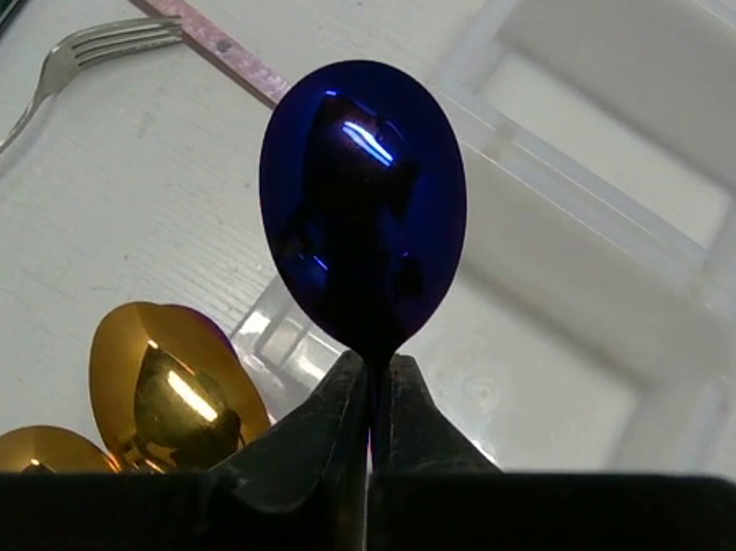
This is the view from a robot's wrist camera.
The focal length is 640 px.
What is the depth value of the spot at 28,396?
0.258 m.
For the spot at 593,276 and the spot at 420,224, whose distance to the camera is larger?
The spot at 593,276.
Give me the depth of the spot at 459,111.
0.232 m.
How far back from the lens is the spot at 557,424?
0.280 m.
